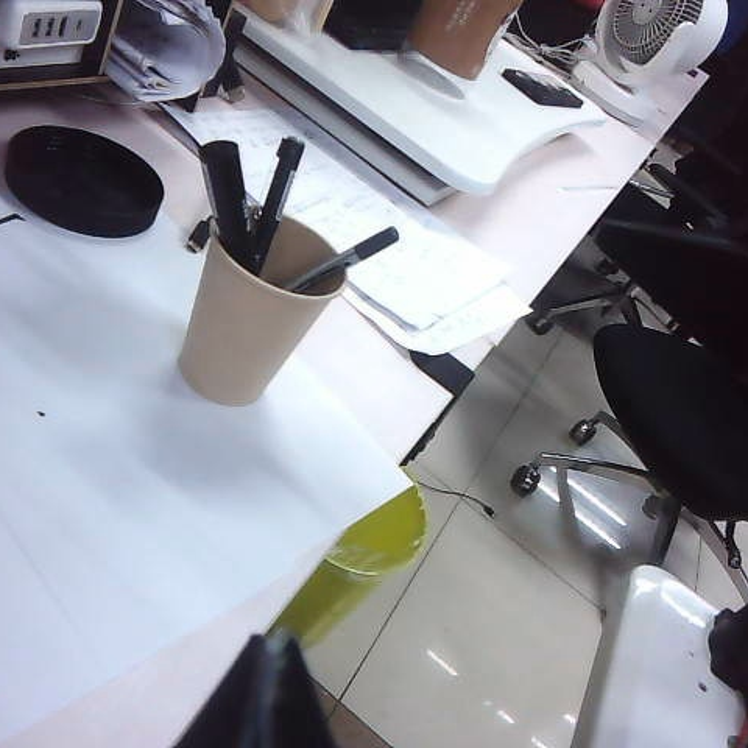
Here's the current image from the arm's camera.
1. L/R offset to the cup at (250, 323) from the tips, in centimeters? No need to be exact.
left 4
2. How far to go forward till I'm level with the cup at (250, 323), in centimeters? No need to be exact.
26
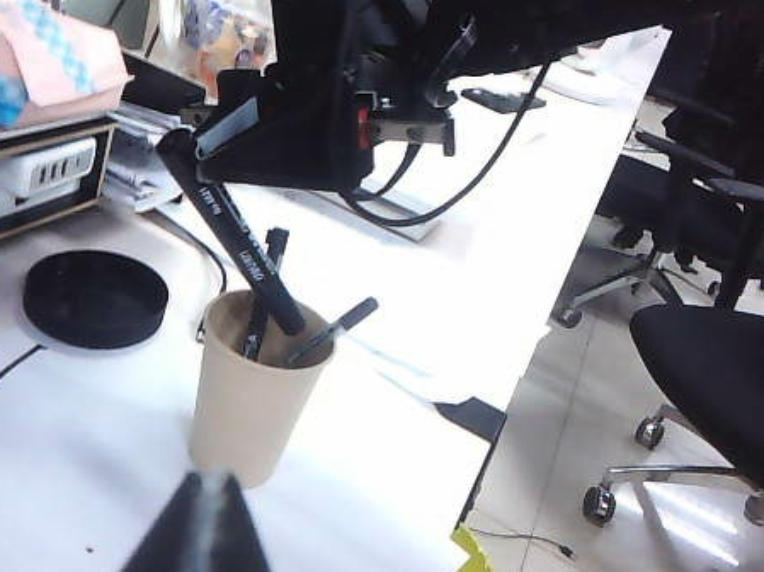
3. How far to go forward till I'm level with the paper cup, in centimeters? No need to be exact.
23
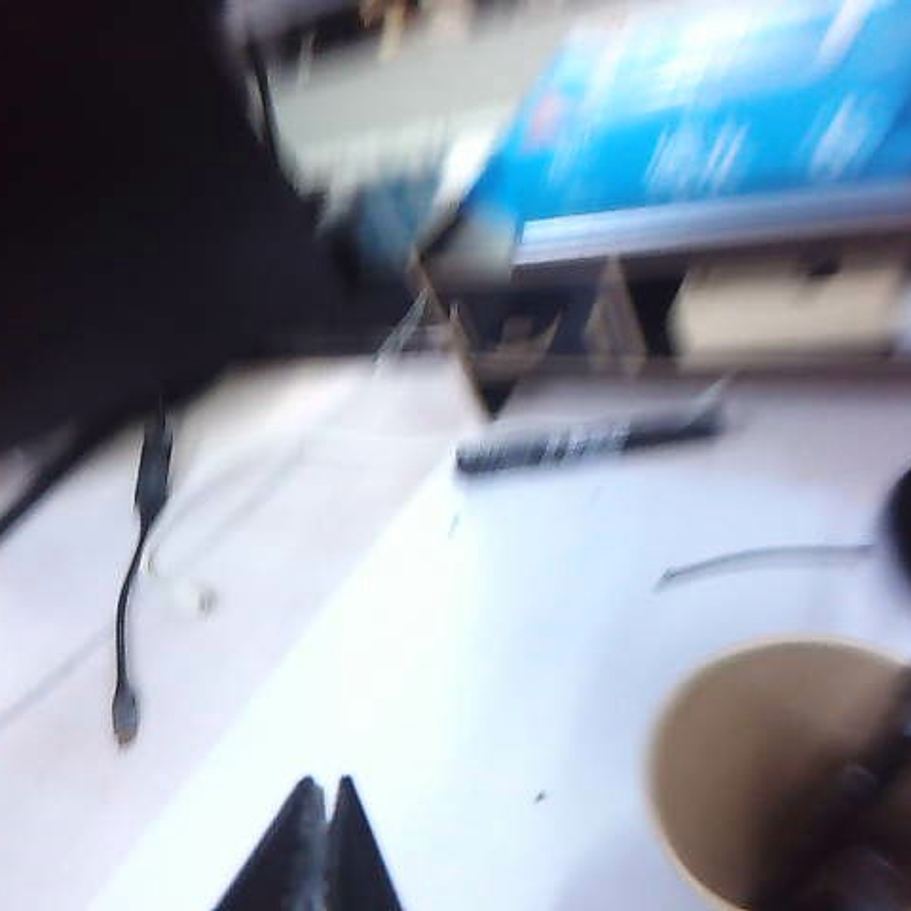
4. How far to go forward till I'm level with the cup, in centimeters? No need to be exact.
9
